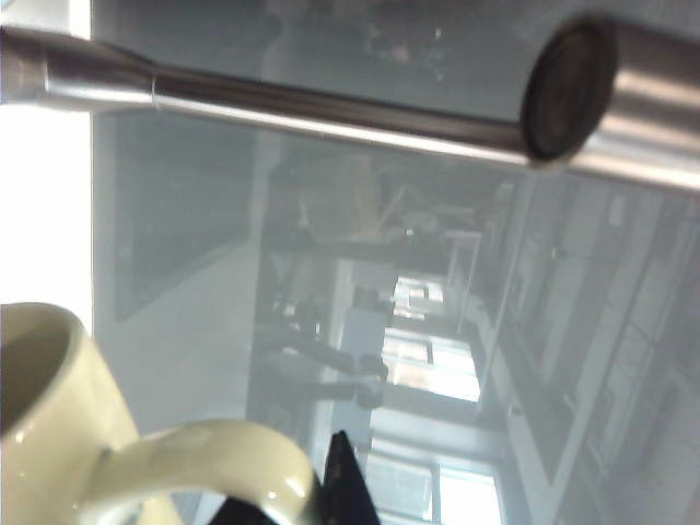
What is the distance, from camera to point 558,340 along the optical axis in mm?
365

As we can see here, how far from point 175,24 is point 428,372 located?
30.0 centimetres

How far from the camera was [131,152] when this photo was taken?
1.157 feet

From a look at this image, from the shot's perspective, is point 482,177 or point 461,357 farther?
point 461,357

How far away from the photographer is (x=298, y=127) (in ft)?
0.827

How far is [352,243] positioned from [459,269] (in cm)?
7.8

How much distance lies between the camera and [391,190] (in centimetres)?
33.9

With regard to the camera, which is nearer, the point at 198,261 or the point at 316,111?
the point at 316,111

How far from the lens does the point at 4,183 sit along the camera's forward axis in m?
0.344

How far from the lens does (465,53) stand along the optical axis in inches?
12.18

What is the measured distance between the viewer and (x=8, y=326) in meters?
0.109

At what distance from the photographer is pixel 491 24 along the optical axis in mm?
303

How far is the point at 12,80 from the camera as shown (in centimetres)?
22.4

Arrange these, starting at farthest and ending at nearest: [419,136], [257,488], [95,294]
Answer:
[95,294]
[419,136]
[257,488]

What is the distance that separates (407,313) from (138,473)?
0.979ft

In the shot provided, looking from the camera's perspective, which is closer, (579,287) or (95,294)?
(579,287)

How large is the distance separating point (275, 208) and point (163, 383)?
181 millimetres

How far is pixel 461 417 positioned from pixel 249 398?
0.557 ft

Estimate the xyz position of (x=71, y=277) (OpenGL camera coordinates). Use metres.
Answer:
(-0.208, -0.012, -0.366)

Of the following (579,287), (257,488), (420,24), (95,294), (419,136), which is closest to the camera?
(257,488)

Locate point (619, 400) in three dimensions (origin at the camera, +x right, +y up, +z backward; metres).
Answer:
(0.198, -0.105, -0.376)

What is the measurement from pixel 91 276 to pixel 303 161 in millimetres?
185

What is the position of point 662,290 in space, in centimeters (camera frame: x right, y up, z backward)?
(21.2, -2.0, -34.6)
